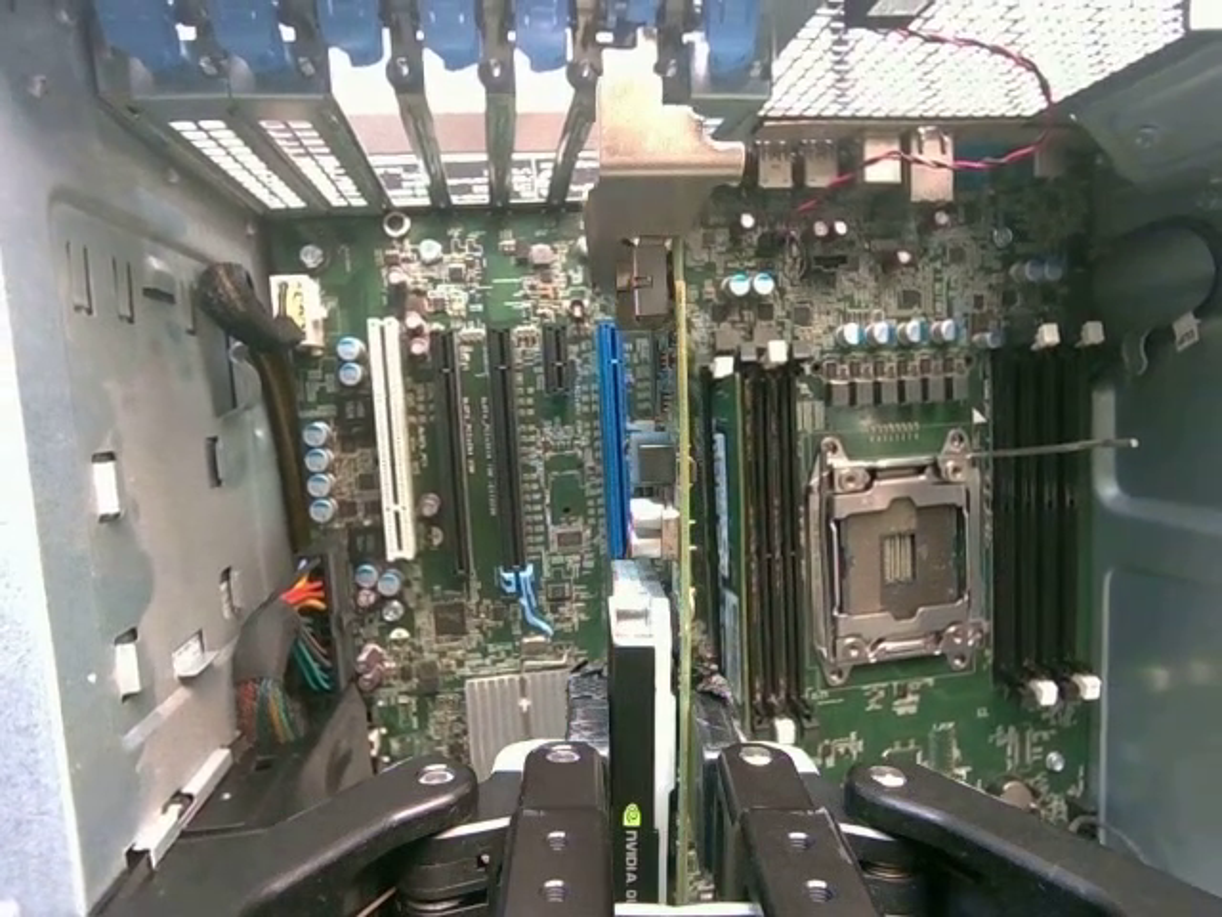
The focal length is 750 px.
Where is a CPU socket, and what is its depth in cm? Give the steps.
Location: (892, 524)
Opposite edges: (889, 459), (901, 657)
Span in pixels = sqrt((901 - 889)^2 + (657 - 459)^2) = 198 px
Real span ≈ 8.3 cm
Distance from the camera = focal length * real span / span in pixels = 750 * 8.3 / 198 = 31.4 cm
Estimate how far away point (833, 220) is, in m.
0.290
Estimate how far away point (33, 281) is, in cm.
13.6
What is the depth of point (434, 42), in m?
0.158
